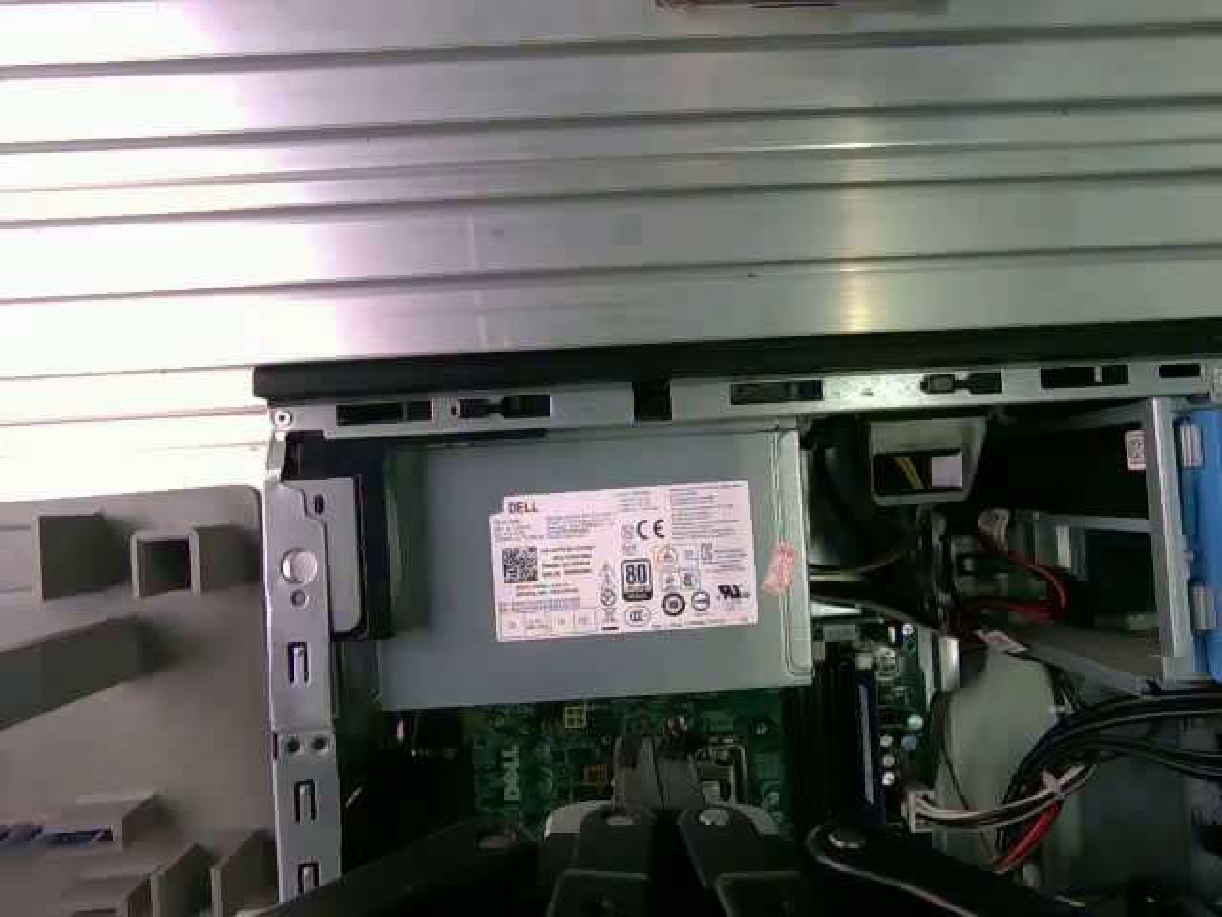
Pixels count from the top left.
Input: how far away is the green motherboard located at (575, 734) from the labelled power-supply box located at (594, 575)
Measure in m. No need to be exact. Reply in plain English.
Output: The labelled power-supply box located at (594, 575) and the green motherboard located at (575, 734) are 0.17 m apart.
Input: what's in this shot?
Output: An opened desktop PC case on a ribbed metal surface, with a labelled metal box, a green circuit board and cables inside, a grey plastic fixture to the left and a black gripper at the bottom edge.
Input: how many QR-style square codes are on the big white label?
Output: just one
